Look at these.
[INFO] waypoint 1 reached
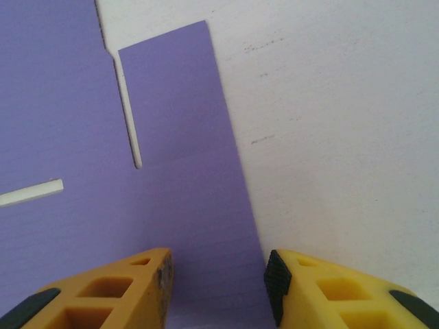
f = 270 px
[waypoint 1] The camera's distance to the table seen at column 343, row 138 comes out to 85 mm.
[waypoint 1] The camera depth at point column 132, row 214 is 98 mm.
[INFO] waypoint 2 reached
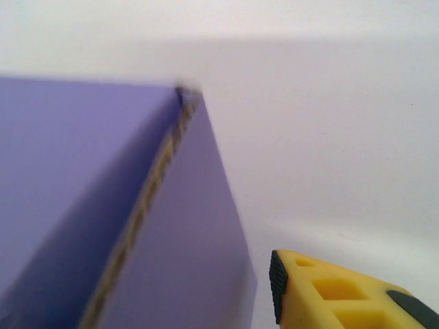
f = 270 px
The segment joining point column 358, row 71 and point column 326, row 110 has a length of 42 mm.
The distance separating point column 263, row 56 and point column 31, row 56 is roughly 325 mm.
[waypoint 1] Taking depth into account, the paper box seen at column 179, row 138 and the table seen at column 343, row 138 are 55 mm apart.
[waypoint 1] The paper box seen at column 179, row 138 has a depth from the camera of 95 mm.
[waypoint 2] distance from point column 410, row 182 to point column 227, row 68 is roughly 177 mm
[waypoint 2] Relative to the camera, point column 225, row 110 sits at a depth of 243 mm.
